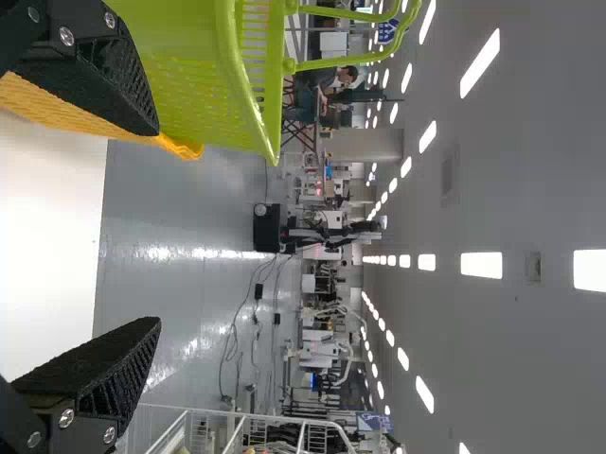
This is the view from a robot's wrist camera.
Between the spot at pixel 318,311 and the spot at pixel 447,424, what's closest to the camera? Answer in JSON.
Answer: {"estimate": "spot at pixel 447,424"}
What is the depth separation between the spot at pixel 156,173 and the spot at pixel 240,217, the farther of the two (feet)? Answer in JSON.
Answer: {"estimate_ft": 5.9}
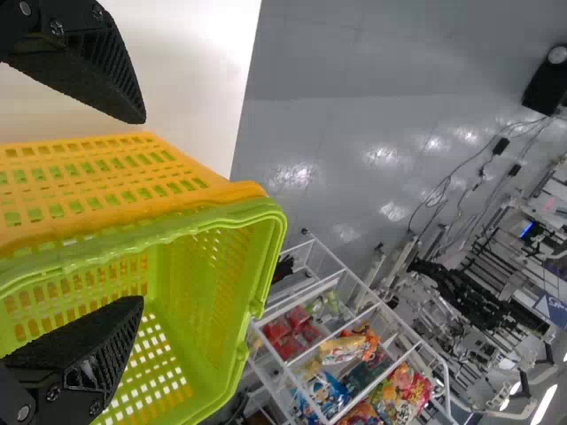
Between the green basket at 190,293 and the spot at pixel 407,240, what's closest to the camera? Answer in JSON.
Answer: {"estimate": "green basket at 190,293"}
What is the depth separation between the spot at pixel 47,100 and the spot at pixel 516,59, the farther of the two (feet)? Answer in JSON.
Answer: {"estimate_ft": 8.0}
